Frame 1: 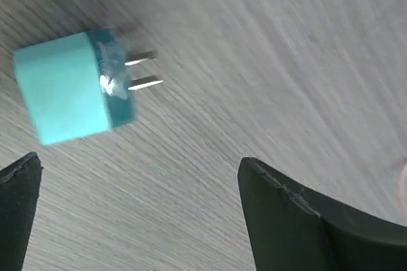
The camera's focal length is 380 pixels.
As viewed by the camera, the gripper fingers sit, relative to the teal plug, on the right.
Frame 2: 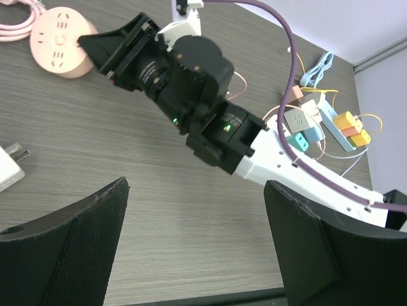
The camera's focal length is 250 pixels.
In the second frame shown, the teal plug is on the right.
